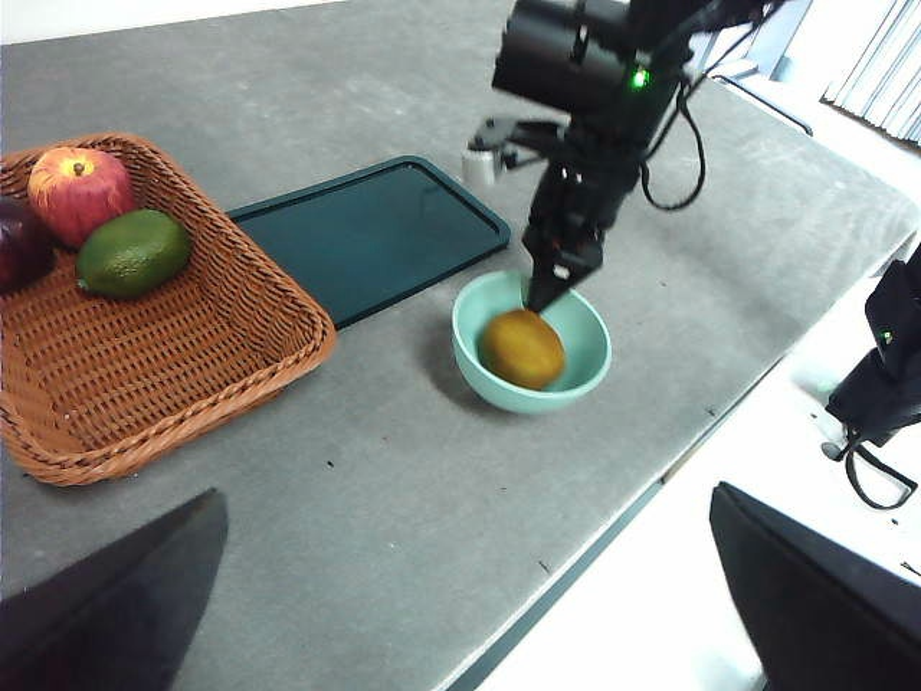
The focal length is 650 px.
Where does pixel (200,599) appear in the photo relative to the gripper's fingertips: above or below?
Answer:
below
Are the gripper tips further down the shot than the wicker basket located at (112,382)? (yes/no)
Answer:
yes
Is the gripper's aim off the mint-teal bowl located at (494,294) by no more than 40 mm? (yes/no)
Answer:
no
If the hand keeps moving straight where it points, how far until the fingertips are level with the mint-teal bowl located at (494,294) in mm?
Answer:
400 mm
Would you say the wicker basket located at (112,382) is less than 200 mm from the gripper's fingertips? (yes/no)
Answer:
no
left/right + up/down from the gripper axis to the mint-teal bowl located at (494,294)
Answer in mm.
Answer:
17 mm to the right / 73 mm down
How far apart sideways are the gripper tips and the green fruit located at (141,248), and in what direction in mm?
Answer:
234 mm to the left
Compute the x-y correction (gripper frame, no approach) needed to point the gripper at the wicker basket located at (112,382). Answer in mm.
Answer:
241 mm to the left / 106 mm down
